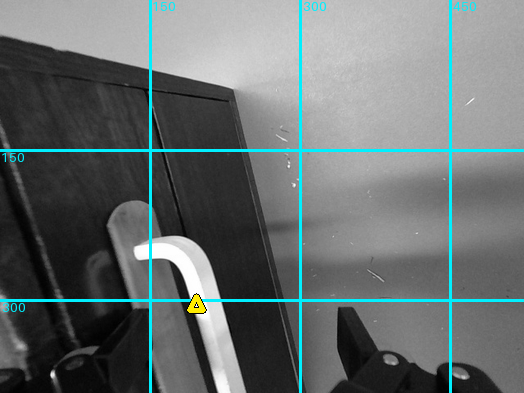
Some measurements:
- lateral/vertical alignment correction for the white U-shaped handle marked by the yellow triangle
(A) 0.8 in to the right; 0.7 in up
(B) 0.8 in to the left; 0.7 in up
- (B) 0.8 in to the left; 0.7 in up
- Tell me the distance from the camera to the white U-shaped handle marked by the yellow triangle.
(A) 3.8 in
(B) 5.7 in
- (B) 5.7 in
